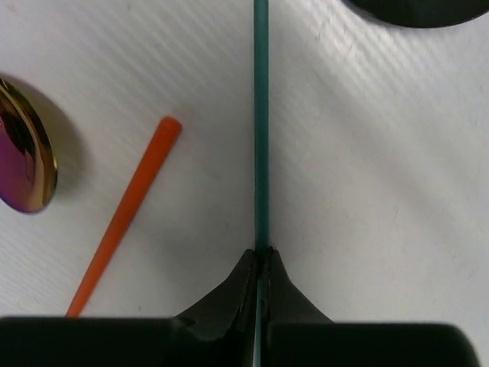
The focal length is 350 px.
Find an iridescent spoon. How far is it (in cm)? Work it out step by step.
Position in the image: (25, 173)
Edge pixels: (24, 99), (24, 211)
Span in pixels = 211 - 99 = 112 px
Actual span ≈ 3.7 cm
Depth = focal length * actual span / span in pixels = 350 * 3.7 / 112 = 11.6 cm
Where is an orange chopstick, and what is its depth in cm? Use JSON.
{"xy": [169, 128], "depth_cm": 12.2}
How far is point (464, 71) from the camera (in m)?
0.115
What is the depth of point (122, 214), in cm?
14.0
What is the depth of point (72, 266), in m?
0.153
